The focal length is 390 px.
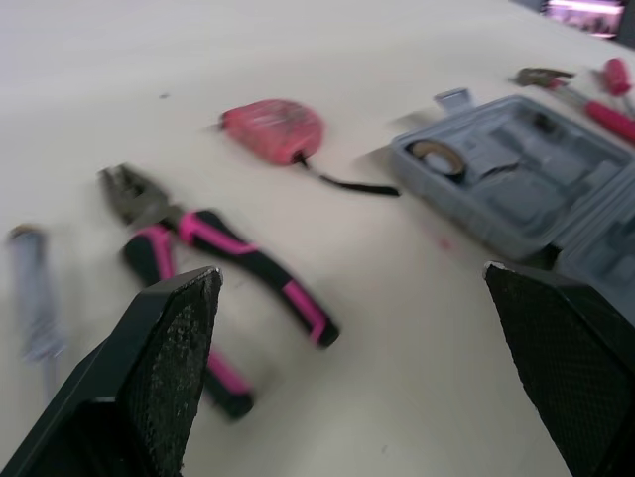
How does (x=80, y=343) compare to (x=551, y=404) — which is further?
(x=80, y=343)

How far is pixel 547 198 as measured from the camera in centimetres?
26.9

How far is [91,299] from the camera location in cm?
15.6

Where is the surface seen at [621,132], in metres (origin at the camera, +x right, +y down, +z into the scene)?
(0.298, -0.111, 0.381)

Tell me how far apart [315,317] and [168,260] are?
6.7cm

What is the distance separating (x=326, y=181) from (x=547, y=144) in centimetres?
21.4

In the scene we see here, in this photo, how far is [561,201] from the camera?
0.882ft

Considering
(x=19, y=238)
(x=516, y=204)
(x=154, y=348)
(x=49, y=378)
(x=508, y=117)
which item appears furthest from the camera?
(x=508, y=117)

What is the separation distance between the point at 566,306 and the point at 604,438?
0.071ft

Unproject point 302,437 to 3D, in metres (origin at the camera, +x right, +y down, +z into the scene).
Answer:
(-0.006, 0.068, 0.137)

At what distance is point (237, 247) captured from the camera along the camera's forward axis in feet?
0.587

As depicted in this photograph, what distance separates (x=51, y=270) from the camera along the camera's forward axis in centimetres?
16.1

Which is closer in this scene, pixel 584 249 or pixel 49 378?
pixel 49 378

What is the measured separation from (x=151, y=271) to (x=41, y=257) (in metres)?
0.046

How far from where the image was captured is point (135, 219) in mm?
183

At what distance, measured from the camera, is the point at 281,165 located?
0.819 feet

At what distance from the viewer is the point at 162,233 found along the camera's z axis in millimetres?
172

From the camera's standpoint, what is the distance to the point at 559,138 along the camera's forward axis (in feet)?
1.104

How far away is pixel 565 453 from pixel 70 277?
0.577ft

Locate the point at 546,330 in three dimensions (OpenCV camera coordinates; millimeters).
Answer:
(45, 17, 77)

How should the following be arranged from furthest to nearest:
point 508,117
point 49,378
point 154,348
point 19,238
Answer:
point 508,117, point 19,238, point 49,378, point 154,348

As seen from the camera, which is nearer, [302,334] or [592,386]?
[592,386]

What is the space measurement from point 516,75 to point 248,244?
42.7 cm
